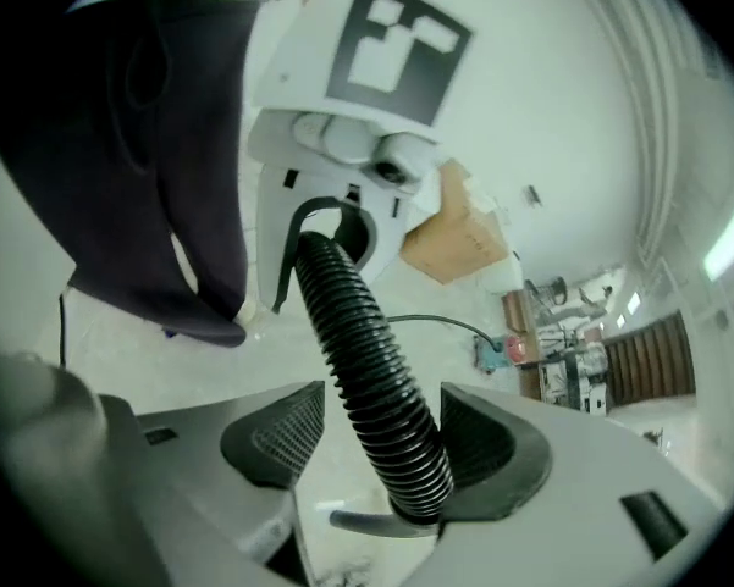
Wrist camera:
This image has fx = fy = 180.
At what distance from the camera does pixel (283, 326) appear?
87 centimeters.

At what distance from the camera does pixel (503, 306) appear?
243 centimeters.

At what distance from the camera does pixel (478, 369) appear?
156 centimeters.

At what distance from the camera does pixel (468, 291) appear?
192 centimeters.

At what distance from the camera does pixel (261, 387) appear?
72 centimeters.

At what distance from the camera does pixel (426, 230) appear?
124 centimeters.

